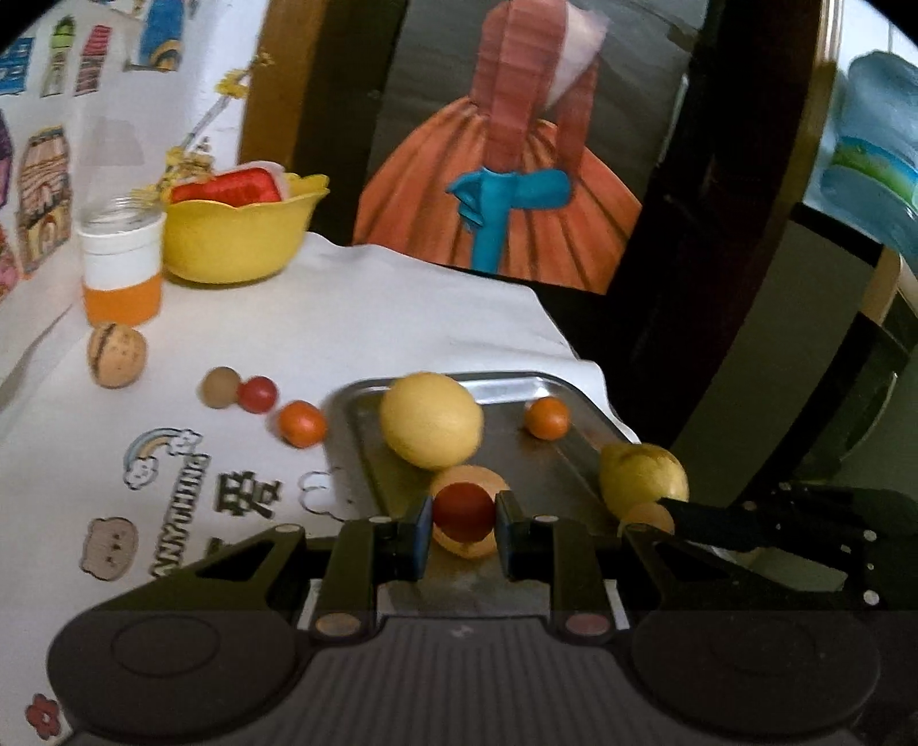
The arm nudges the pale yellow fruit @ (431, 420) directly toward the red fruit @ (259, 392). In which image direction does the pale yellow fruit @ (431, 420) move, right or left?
left
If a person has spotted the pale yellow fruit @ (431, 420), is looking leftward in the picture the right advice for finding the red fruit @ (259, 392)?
yes
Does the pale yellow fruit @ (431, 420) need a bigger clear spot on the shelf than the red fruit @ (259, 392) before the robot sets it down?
yes
